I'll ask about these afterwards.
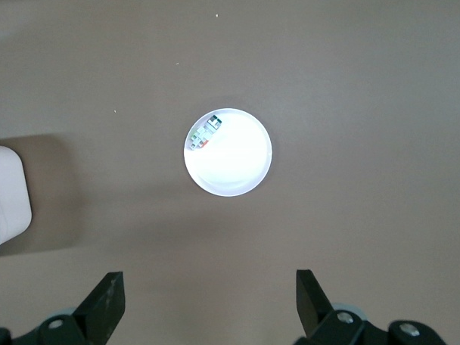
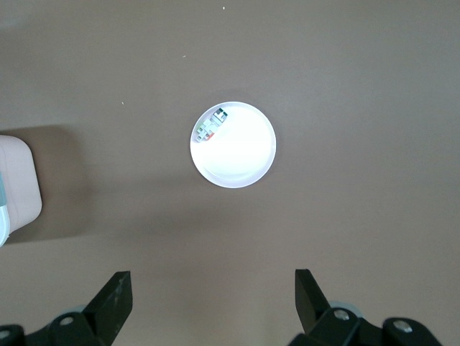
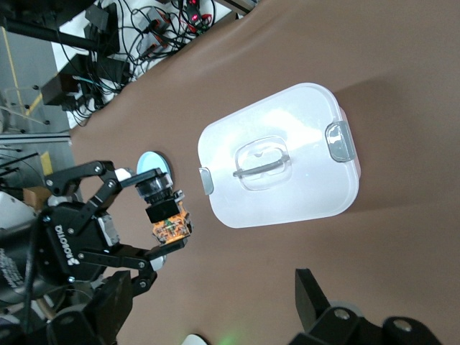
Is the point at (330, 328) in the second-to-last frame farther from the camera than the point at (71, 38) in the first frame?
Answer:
No.
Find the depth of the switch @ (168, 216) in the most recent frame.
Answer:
~268 millimeters.
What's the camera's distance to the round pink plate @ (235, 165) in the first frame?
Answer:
~629 millimeters.
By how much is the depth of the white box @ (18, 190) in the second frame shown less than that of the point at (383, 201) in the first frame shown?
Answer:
96 millimeters.
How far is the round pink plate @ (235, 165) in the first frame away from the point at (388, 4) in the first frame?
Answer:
~458 millimeters.
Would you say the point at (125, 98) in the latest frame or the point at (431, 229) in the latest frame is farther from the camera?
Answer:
The point at (125, 98) in the latest frame.
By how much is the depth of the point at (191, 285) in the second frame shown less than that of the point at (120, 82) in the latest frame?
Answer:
388 millimeters.
